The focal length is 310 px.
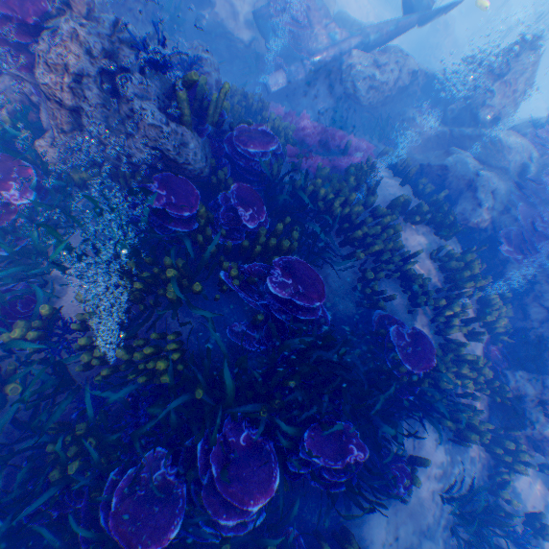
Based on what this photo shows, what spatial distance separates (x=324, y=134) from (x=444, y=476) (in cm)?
989

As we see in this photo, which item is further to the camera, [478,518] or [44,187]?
[478,518]

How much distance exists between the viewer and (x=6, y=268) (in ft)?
15.8

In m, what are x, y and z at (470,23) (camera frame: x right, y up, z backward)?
(21.94, 27.98, -35.65)

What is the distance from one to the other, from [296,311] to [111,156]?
405 centimetres

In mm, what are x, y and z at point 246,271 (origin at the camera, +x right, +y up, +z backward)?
(-499, 50, -5410)

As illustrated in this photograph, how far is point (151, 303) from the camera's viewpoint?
4.87 metres

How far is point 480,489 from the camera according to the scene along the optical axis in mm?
6501

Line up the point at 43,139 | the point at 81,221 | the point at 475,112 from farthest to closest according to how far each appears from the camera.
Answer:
the point at 475,112 > the point at 43,139 > the point at 81,221

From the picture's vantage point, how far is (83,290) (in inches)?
203

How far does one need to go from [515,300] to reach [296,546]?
926 cm

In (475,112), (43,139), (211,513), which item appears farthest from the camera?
(475,112)

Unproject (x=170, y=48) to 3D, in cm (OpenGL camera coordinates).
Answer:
(-234, 507, -714)

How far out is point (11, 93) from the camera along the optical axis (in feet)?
18.9

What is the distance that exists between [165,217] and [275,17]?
10627 millimetres

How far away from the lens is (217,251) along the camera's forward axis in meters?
5.60

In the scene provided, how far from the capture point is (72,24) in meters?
4.38

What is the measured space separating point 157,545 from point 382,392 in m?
3.87

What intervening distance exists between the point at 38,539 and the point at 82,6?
810 centimetres

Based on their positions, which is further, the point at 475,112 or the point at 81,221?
the point at 475,112

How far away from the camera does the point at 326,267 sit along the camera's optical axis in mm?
6521

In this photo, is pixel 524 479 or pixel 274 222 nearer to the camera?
pixel 274 222

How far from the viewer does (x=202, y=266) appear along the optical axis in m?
5.48
